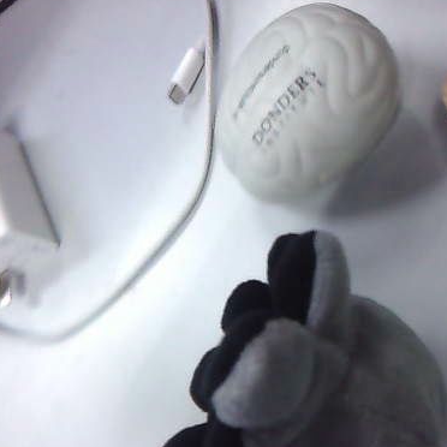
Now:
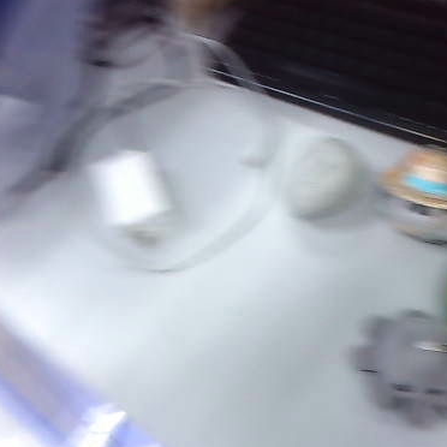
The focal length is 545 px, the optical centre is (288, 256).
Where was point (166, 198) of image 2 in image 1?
[34, 200]
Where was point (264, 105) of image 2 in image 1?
out of view
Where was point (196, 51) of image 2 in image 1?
out of view
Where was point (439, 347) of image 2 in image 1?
out of view
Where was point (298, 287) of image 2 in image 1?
hidden
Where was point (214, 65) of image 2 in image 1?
out of view
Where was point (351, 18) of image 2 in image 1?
out of view
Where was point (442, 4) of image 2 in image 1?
out of view
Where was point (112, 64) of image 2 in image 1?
out of view
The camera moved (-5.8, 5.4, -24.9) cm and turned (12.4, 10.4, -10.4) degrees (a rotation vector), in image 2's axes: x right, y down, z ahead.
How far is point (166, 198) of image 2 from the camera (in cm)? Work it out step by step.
Match in image 1: (34, 200)
Lens distortion: small
With the camera's turn undone = (34, 200) rotated by (-12.4, -10.4, 10.4) degrees = (-91, 259)
Parallax in x = -91 - 166 = -257 px
Pixels from centre = -91 - 288 = -379 px
Depth = (focal length * move right - pixels from centre * move ahead) / parallax = (545 * (-5.8) - (-379) * (-24.9)) / (-257) = (-3161 - 9437.1) / (-257) = -12598.1 / (-257) = 49.0 cm
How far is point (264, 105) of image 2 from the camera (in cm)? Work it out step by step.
Match in image 1: out of view, so can't triangulate
Depth ~ 52.5 cm
